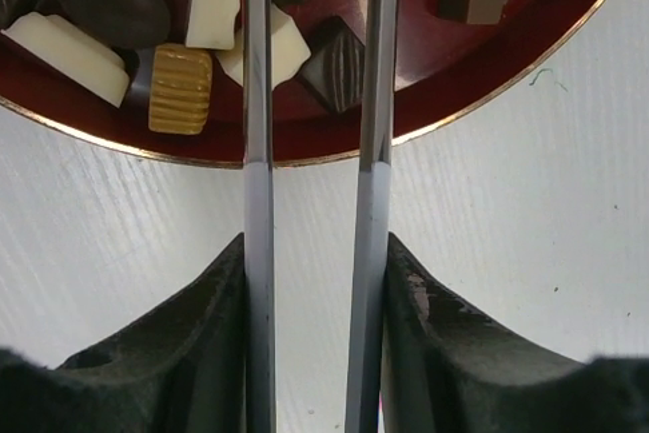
**Is a small leftward camera yaw a good way to centre the plate at (462, 62)?**
no

**If the plate at (462, 62) were pushed sideways toward the image's nearest edge, would it go left or right?**
right

